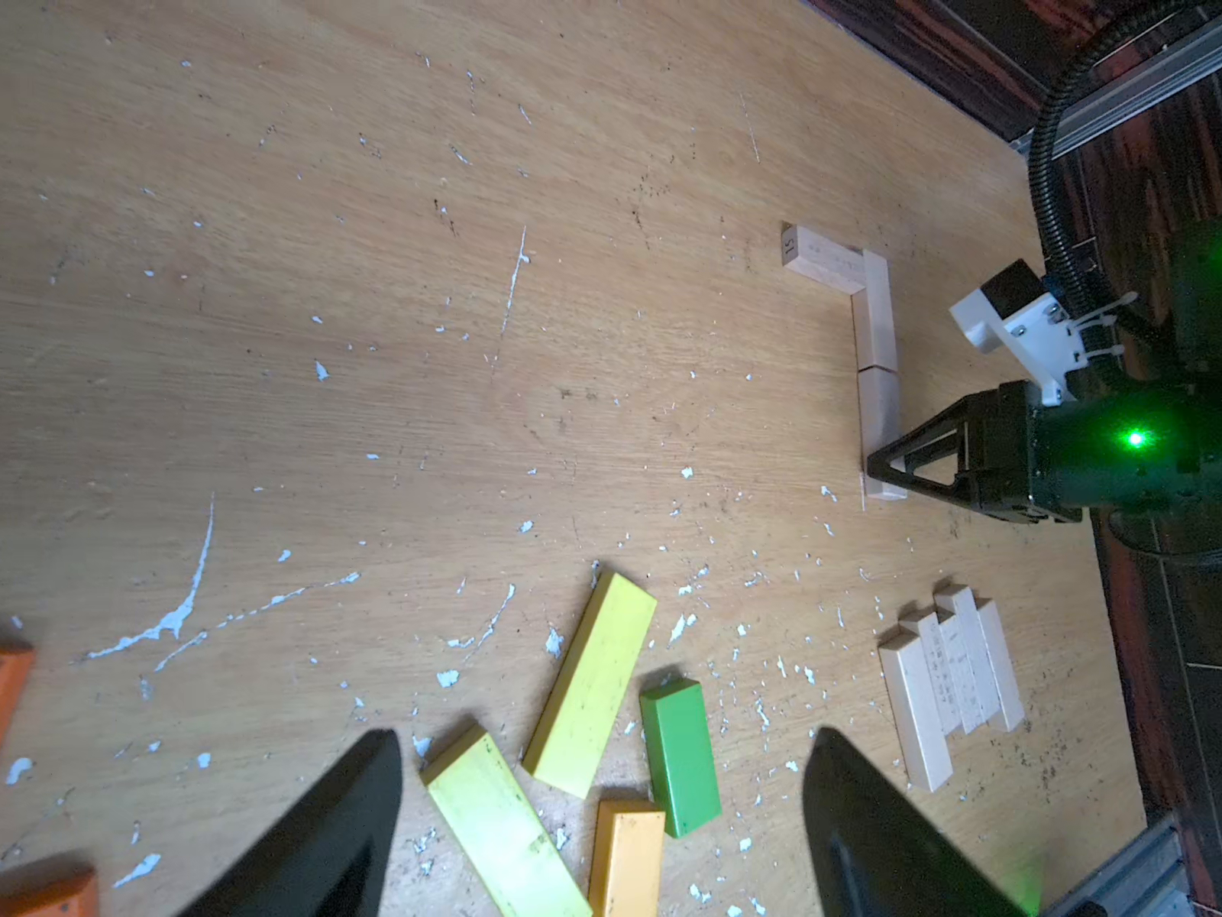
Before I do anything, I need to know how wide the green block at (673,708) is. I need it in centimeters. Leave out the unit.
3.3
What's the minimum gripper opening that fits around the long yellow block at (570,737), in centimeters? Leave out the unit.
3.3
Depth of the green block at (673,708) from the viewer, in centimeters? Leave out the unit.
25.4
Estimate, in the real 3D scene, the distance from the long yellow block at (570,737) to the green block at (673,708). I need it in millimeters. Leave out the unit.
56
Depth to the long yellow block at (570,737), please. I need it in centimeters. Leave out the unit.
22.8
